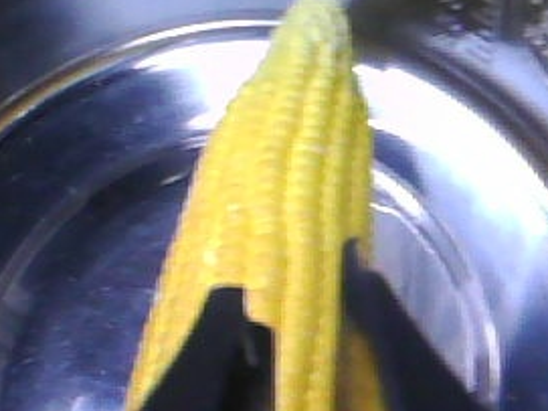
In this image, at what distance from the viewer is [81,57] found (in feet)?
0.87

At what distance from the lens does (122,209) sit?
0.28 meters

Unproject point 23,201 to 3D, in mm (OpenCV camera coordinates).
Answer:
(-68, -1, 274)

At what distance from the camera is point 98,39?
264 millimetres

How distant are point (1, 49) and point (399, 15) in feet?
0.34

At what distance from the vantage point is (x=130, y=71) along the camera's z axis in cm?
26.9

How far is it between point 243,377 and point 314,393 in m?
0.03

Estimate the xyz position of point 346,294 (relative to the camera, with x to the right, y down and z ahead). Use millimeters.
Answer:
(9, 11, 127)

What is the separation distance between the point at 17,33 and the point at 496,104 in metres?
0.12

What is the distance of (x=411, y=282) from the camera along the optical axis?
10.24 inches

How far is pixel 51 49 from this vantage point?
0.26 meters

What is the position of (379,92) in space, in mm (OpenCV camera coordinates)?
(28, -30, 263)

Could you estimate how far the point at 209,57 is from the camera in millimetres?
265

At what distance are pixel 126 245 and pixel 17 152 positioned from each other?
3.9 centimetres

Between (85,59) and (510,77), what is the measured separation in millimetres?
112

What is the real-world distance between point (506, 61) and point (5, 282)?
144 millimetres

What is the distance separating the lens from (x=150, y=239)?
272mm

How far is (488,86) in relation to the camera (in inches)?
9.57
